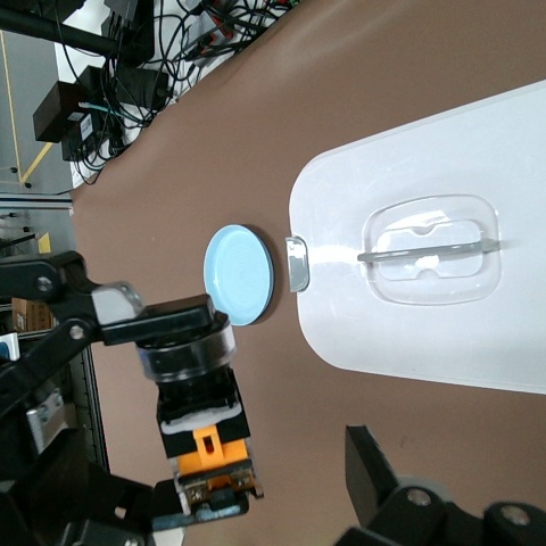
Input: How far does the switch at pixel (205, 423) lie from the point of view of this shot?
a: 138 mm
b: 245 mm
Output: a
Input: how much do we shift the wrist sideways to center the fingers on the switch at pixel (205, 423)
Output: Left by 2 mm.
